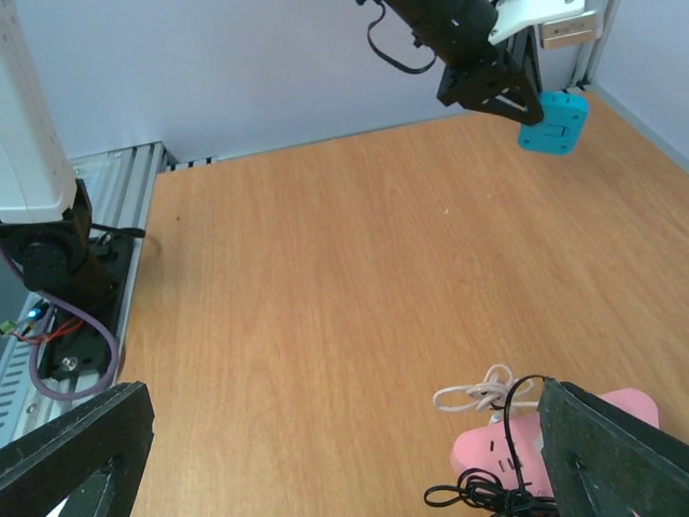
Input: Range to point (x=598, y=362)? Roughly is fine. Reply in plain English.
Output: Looking through the camera, point (x=598, y=362) is about 38 cm away.
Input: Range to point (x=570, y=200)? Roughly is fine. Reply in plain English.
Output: Looking through the camera, point (x=570, y=200) is about 52 cm away.
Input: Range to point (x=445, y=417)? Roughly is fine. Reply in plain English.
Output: Looking through the camera, point (x=445, y=417) is about 37 cm away.
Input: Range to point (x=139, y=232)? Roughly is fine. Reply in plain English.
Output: Looking through the camera, point (x=139, y=232) is about 54 cm away.
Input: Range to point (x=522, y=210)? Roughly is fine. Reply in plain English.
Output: Looking through the camera, point (x=522, y=210) is about 52 cm away.
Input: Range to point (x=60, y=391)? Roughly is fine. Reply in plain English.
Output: Looking through the camera, point (x=60, y=391) is about 42 cm away.
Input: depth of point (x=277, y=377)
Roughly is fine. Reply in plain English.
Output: From the lens, point (x=277, y=377) is about 41 cm away.
